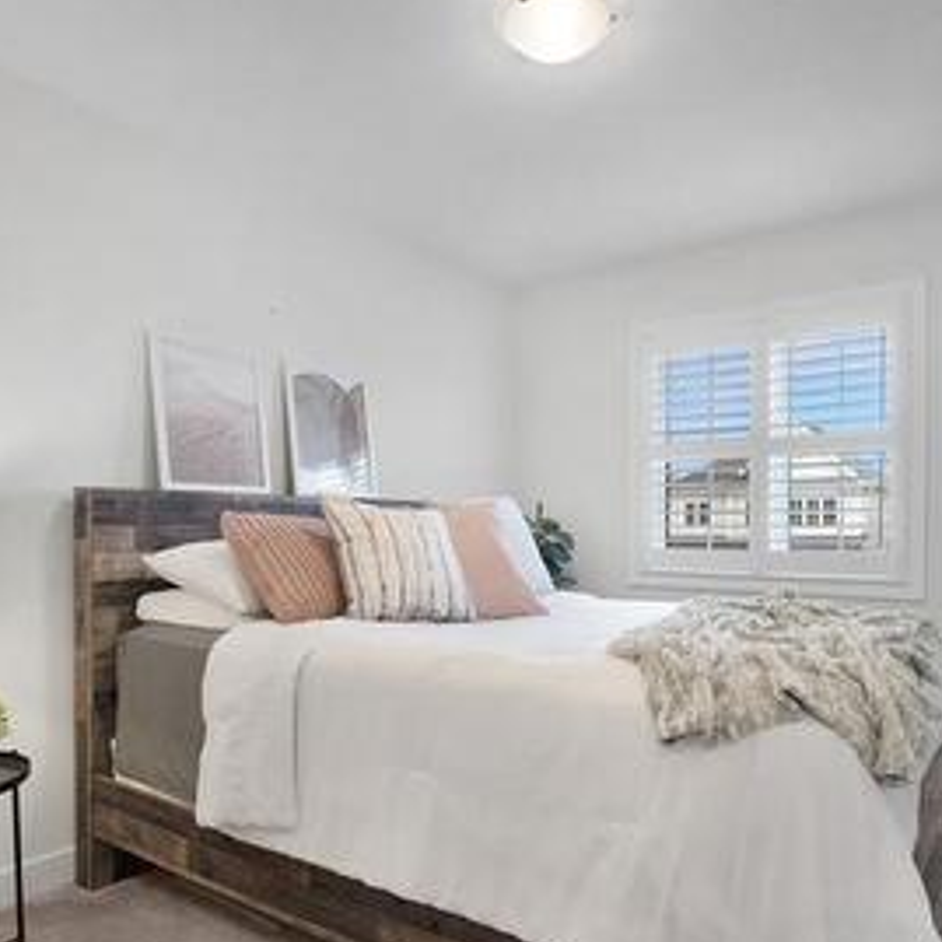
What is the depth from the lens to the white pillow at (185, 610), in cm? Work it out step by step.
Edge pixels: (136, 603), (248, 617)
Real span parallel to the image plane: about 33.7 cm
Apparent span = sqrt((248 - 136)^2 + (617 - 603)^2) = 113 px
Focal length: about 830 px
Distance from the camera = focal length * real span / apparent span = 830 * 33.7 / 113 = 247.5 cm
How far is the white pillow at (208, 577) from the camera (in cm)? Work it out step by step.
Edge pixels: (142, 557), (259, 608)
Real span parallel to the image plane: about 38.2 cm
Apparent span = sqrt((259 - 142)^2 + (608 - 557)^2) = 128 px
Distance from the camera = focal length * real span / apparent span = 830 * 38.2 / 128 = 247.7 cm
